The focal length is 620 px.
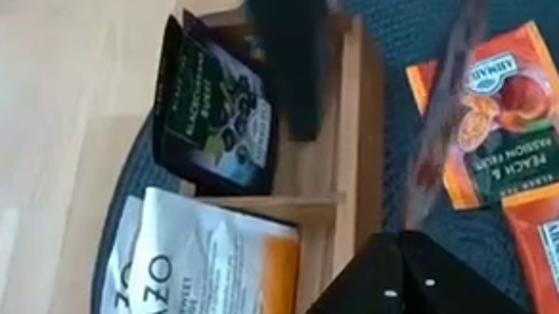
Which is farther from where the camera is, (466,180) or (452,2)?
(452,2)

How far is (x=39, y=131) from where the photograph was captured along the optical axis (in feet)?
1.251

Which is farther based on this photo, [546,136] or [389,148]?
[389,148]

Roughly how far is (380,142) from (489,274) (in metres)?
0.076

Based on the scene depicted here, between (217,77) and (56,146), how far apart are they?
149 millimetres

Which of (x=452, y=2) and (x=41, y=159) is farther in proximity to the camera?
(x=41, y=159)

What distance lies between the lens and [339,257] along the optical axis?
236 millimetres

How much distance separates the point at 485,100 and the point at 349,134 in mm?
71

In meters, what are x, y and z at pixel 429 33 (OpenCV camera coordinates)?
(0.075, -0.062, 0.303)

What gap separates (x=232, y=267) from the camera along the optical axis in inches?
9.98

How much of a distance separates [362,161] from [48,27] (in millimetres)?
249

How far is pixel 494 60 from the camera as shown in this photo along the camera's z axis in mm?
280

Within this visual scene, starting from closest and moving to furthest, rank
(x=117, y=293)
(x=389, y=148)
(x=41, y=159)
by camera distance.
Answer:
(x=117, y=293) < (x=389, y=148) < (x=41, y=159)

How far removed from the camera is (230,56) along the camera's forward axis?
280 millimetres

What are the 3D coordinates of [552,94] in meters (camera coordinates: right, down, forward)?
(0.122, -0.028, 0.267)

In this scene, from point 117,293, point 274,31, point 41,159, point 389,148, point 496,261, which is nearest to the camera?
point 274,31

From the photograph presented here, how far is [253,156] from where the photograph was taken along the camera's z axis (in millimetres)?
286

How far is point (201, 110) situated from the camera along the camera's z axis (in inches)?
10.20

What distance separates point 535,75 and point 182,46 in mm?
156

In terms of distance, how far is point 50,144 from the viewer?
375mm

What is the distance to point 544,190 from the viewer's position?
0.255 meters

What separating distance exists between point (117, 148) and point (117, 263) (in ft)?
0.436

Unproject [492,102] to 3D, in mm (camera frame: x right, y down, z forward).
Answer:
(97, -25, 274)
